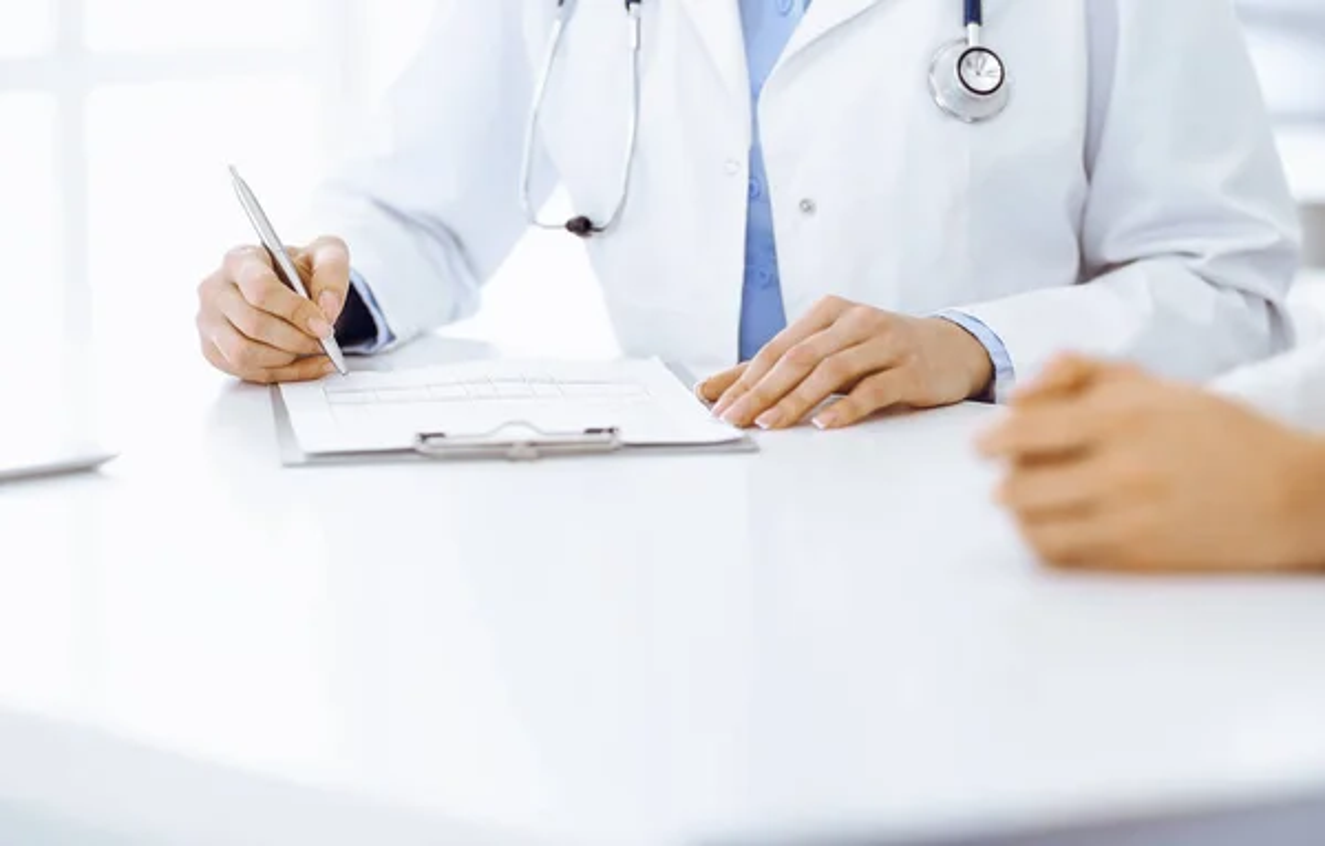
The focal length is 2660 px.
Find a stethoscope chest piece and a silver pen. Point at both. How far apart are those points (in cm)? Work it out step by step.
Stethoscope chest piece: at (970, 82), depth ~ 146.8 cm
Silver pen: at (281, 257), depth ~ 138.0 cm
Difference in the image plane ~ 38.1 cm
Depth difference = 146.8 - 138.0 = 8.8 cm
Total distance = sqrt(difference in the image plane**2 + depth difference**2) = sqrt(38.1**2 + 8.8**2) = 39.1 cm
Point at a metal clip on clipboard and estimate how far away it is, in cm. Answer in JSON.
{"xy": [517, 445], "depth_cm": 120.0}
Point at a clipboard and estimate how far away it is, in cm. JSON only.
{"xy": [495, 445], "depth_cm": 120.4}
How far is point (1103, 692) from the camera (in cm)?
89.9
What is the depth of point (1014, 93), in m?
1.485
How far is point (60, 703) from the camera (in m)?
0.914
